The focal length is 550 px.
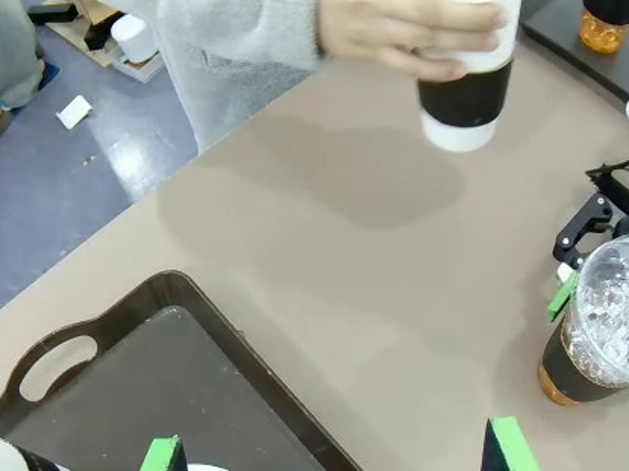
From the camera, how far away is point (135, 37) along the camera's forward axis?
5.922 ft

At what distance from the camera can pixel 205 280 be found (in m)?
0.486

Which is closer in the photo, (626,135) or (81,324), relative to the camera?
(81,324)

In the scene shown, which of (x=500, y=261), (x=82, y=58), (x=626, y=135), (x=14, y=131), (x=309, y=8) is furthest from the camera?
(x=82, y=58)

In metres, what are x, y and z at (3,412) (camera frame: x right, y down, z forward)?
(-0.274, 0.156, 0.414)

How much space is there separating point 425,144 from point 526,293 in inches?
7.06

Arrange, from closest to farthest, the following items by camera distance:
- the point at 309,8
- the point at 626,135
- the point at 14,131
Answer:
1. the point at 309,8
2. the point at 626,135
3. the point at 14,131

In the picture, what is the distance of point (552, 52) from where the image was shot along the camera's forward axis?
597 millimetres

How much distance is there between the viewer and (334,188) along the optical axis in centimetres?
52.4

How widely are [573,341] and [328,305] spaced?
0.215 metres

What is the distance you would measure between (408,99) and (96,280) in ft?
1.218

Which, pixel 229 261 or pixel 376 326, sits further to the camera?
pixel 229 261

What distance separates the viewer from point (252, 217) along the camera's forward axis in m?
0.516

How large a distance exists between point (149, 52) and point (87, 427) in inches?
68.82

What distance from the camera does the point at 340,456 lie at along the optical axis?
0.384 metres

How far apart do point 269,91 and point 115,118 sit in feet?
4.257

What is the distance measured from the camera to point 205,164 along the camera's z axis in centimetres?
55.2

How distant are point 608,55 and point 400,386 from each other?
0.485 m

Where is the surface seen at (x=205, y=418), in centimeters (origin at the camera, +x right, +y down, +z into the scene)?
(-8.7, 14.9, 42.3)

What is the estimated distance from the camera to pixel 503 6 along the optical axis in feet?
0.937

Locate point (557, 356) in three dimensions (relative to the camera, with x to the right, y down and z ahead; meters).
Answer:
(0.177, 0.084, 0.365)

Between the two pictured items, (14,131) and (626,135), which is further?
(14,131)

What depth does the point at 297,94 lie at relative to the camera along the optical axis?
588mm
